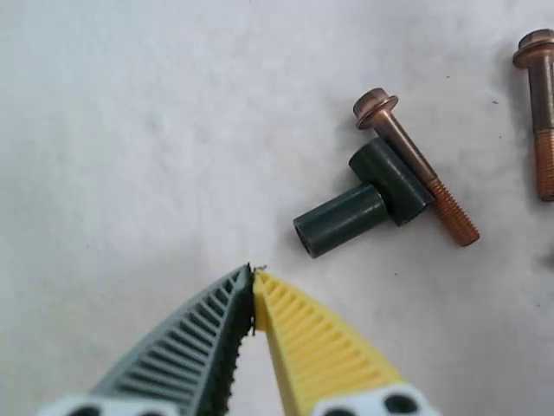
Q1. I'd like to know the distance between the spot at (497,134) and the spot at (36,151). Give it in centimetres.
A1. about 22.5 cm

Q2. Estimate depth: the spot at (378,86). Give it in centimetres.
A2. about 19.4 cm

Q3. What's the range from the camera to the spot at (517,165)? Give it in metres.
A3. about 0.176 m

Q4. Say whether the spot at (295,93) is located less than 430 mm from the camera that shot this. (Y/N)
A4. Y

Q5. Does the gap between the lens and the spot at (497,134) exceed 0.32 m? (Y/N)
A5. N

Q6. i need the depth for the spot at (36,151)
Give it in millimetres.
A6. about 199 mm

